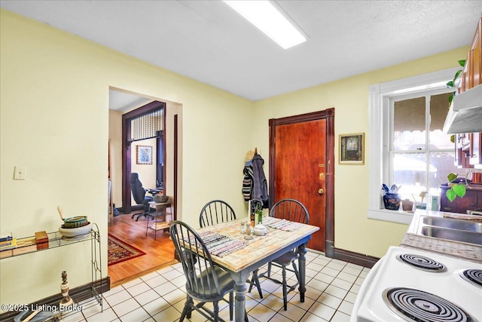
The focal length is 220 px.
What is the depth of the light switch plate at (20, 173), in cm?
178.6
